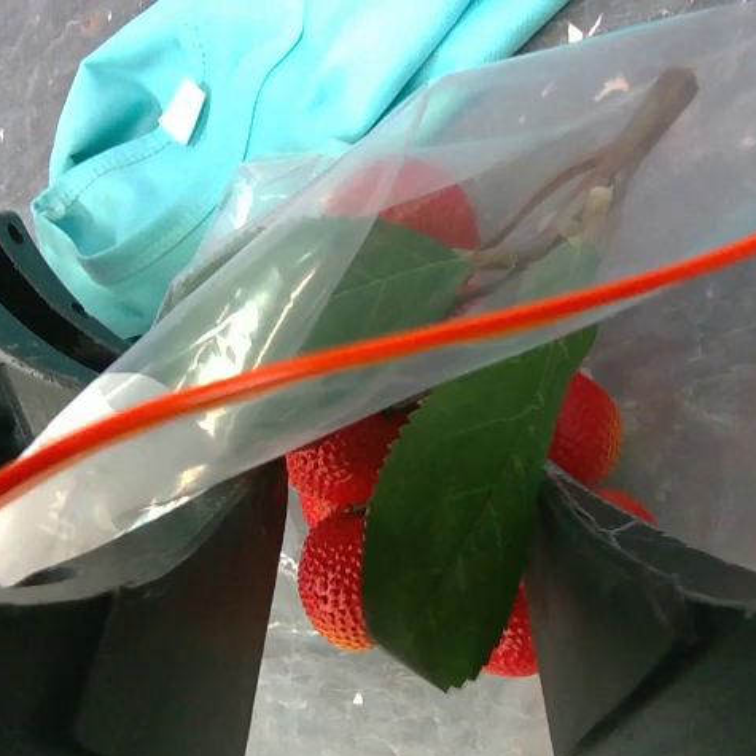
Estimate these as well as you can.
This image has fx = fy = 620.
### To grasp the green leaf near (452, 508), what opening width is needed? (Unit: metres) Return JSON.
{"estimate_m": 0.029}

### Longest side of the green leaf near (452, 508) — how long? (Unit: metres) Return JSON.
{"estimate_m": 0.057}

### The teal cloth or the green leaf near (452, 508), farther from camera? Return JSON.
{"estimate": "teal cloth"}

